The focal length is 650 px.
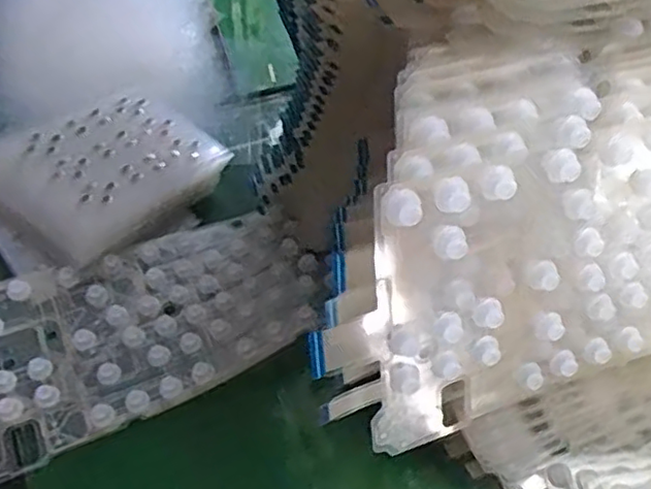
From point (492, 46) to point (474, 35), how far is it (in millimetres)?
13

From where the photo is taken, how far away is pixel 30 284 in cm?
40.5

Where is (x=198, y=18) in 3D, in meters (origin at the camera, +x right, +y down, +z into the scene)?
(-0.119, -0.215, 0.640)

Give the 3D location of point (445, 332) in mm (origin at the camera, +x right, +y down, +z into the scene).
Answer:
(46, 34, 243)

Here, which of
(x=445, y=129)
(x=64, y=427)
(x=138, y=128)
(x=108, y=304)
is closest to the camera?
(x=445, y=129)

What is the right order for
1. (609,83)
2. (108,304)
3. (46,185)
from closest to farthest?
(609,83), (108,304), (46,185)

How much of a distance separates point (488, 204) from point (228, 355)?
0.196 m

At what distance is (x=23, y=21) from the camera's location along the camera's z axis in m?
0.632

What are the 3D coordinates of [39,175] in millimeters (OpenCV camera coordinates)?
(-190, -45, 451)

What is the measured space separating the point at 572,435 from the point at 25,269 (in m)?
0.336

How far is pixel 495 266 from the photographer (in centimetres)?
24.6

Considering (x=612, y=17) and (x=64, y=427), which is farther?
(x=64, y=427)

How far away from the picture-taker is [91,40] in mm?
641

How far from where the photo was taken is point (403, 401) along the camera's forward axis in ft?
0.838

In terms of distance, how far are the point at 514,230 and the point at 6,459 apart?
0.278 metres

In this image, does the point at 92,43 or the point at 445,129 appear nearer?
the point at 445,129

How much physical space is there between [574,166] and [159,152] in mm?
317

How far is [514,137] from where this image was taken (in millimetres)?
226

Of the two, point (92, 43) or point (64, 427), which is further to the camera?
point (92, 43)

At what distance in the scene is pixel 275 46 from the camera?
58.3cm

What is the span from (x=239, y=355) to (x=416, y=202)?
0.192m

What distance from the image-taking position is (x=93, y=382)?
0.367 meters

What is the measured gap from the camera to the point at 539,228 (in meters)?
0.245
